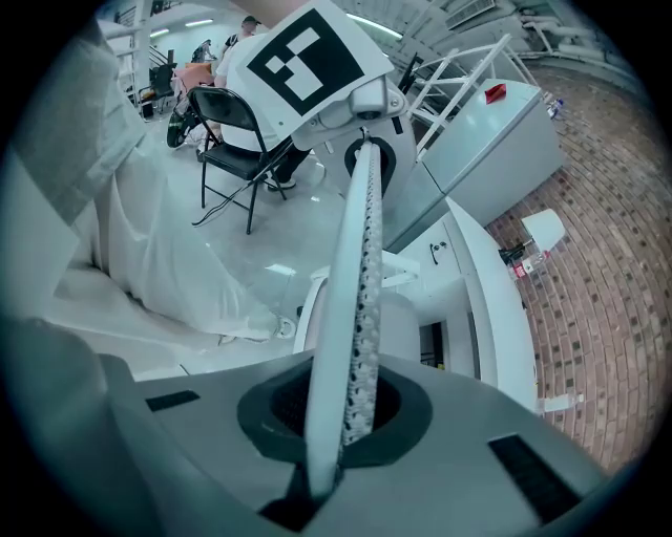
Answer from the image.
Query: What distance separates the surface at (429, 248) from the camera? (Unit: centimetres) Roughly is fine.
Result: About 67cm.
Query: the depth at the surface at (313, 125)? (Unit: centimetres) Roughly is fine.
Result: About 10cm.
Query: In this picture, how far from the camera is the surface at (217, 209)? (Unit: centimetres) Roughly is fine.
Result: Roughly 91cm from the viewpoint.
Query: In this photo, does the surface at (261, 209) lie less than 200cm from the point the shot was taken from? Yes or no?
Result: Yes.
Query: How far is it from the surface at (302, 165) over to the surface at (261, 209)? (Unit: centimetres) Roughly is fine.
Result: Estimated: 84cm.
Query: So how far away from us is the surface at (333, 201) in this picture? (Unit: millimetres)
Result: It's 1390mm away.
